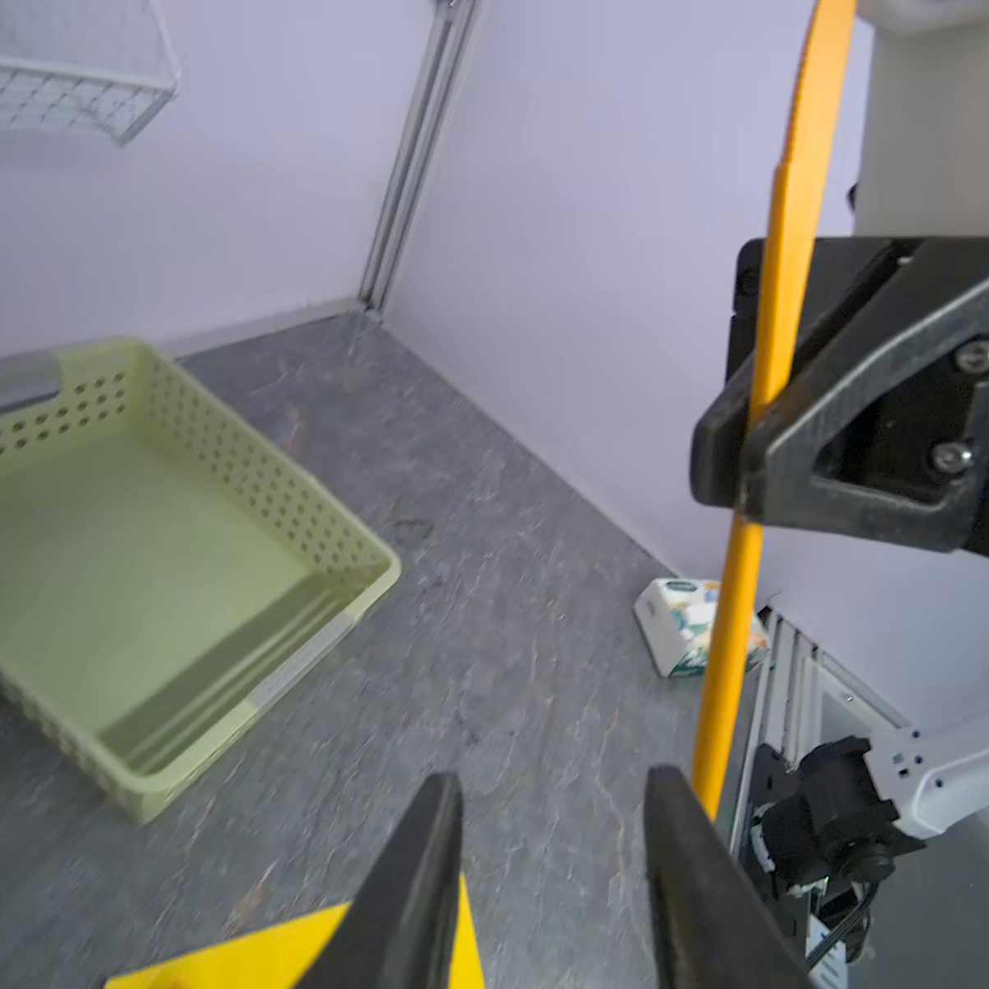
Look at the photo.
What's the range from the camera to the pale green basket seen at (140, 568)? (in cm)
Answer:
42.2 cm
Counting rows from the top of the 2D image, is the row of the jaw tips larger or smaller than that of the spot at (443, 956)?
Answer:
Smaller
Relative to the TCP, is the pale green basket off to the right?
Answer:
No
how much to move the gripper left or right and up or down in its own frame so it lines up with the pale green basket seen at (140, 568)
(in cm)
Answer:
30.1 cm left, 15.4 cm down
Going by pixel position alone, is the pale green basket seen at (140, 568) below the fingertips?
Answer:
No
